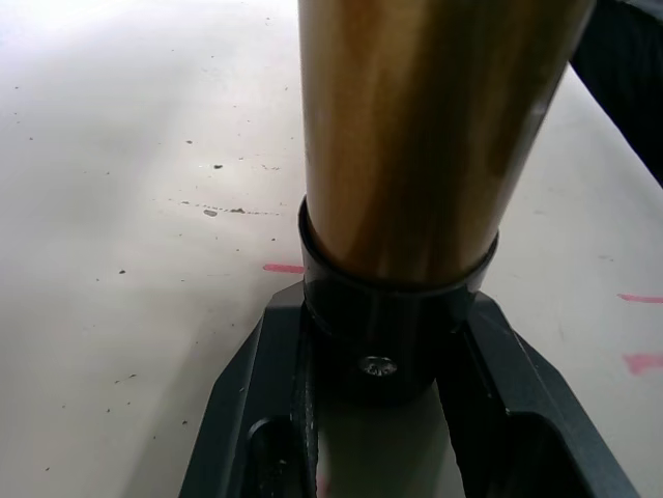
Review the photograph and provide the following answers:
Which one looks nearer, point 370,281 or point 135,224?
point 370,281

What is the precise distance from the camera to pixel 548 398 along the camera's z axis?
6.0 cm

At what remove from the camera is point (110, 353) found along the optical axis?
9.3 centimetres

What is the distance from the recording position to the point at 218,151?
0.473ft

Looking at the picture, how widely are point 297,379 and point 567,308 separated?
0.263ft

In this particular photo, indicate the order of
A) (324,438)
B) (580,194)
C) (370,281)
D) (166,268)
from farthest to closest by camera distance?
(580,194)
(166,268)
(324,438)
(370,281)

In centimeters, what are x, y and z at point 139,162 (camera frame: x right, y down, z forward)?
(-6.5, -2.8, 14.0)

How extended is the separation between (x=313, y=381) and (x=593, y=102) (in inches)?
7.78

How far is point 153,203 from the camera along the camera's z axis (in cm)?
12.7

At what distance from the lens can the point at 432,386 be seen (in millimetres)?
85

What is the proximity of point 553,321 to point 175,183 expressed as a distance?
118 mm

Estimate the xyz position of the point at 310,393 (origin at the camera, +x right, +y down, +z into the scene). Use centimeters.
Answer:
(-0.3, 2.5, 6.8)

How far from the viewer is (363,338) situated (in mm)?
65

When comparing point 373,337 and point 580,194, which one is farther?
point 580,194

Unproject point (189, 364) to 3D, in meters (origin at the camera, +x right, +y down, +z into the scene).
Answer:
(-0.031, 0.027, 0.092)

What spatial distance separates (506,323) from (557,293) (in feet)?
0.162

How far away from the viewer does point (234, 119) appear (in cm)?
15.8

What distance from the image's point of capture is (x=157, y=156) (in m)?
0.142

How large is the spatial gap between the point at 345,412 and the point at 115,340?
0.056 metres

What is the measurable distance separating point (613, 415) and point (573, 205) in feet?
0.238

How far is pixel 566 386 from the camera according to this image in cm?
6.2

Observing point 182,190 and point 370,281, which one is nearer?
point 370,281

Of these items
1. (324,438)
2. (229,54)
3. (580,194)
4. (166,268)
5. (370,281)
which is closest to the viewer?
(370,281)
